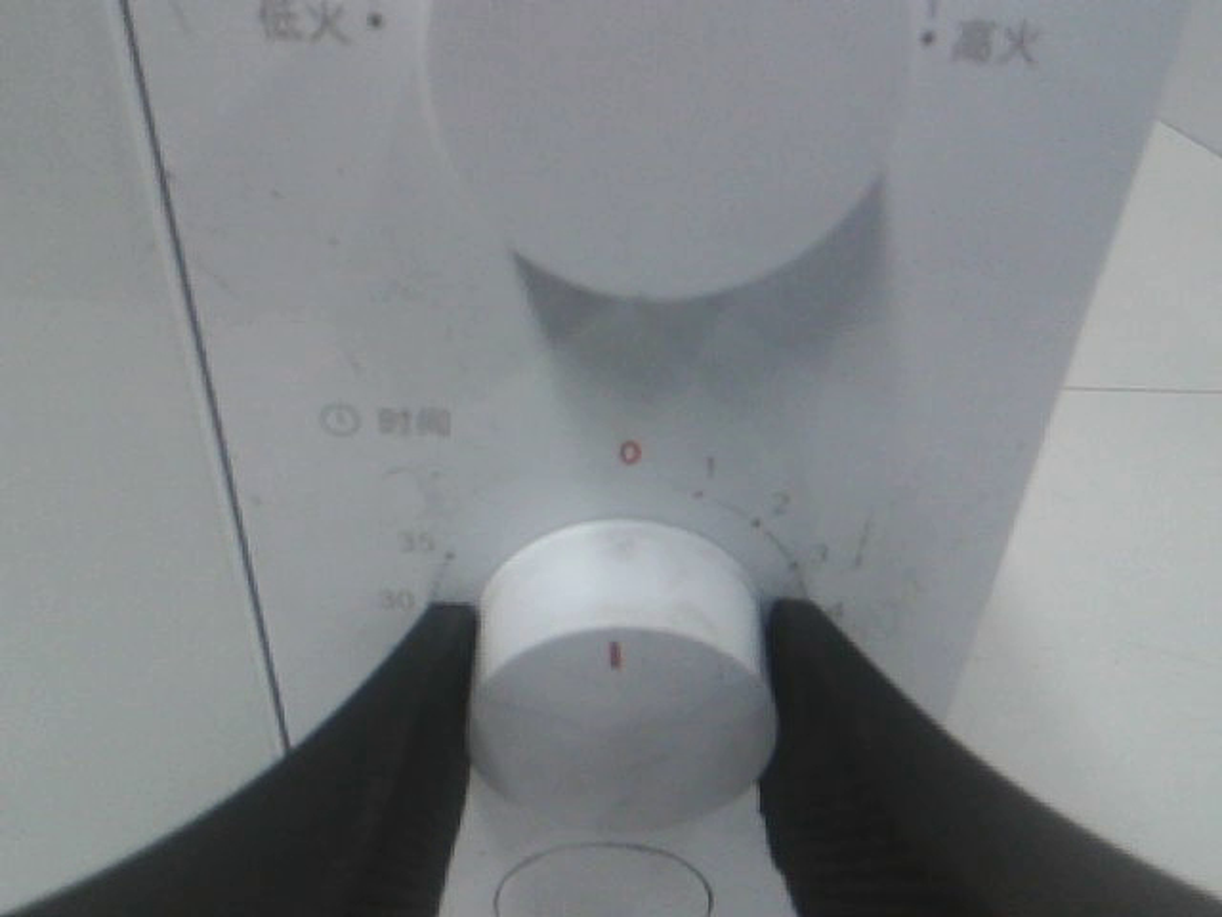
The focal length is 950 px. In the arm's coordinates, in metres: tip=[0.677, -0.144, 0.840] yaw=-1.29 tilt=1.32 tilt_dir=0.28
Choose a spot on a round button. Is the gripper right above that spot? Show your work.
Round button: pixel (602, 889)
Where the gripper would land: (612, 668)
Gap right in the picture ~ 0.000 m
Gap up in the picture ~ 0.002 m
Picture right, in the arm's axes = (cos(yaw), sin(yaw)) = (cos(-1.29), sin(-1.29)) = (0.277, -0.961)
Picture up, in the arm's axes = (-sin(yaw), cos(yaw)) = (0.961, 0.277)
Move = gap right * picture right + gap up * picture up = 0.000 * (0.277, -0.961) + 0.002 * (0.961, 0.277) = (0.002, 0.001) m
Target = tip + move = (0.677, -0.144) + (0.002, 0.001) = (0.679, -0.143) m
Distance to move = sqrt(0.002**2 + 0.001**2) = 0.002 m
Lined up (within 0.02 m)? 0.002 < 0.02, so yes
